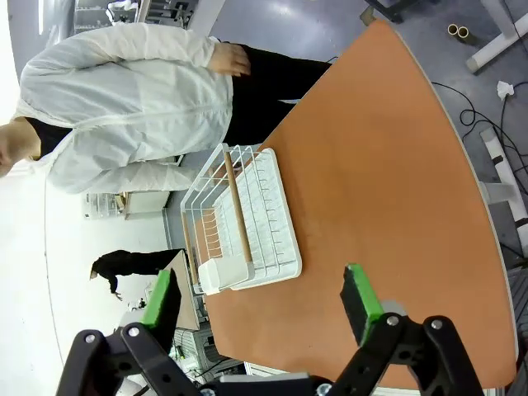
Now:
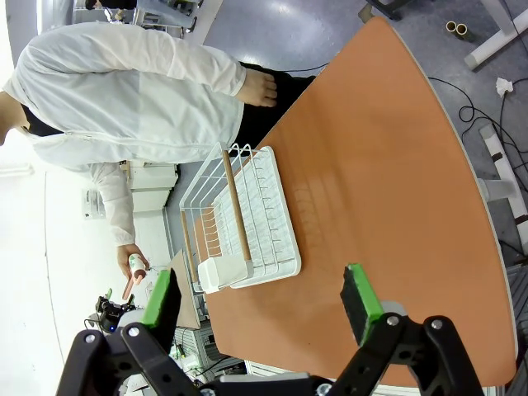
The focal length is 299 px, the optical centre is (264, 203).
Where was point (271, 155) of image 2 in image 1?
[272, 157]
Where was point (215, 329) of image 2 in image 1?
[215, 331]
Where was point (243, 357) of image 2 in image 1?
[243, 359]
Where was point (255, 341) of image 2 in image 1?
[255, 342]
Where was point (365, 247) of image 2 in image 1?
[366, 249]
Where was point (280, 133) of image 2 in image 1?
[281, 134]
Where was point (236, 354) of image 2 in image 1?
[235, 356]
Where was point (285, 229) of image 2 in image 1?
[286, 231]
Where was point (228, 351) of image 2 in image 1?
[228, 353]
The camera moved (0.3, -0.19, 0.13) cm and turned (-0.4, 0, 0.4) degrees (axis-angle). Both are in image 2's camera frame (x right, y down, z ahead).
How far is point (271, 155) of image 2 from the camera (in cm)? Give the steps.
Same point in image 1: (272, 157)
Lens distortion: small
With the camera's turn undone = (272, 157) rotated by (0.4, 0, -0.4) degrees = (272, 155)
Shift in x = 272 − 271 = 1 px, too small to triangulate
Estimated depth ≈ 74.1 cm
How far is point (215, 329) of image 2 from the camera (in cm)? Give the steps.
Same point in image 1: (215, 331)
Lens distortion: too large to triangulate
Estimated depth ≈ 125.8 cm
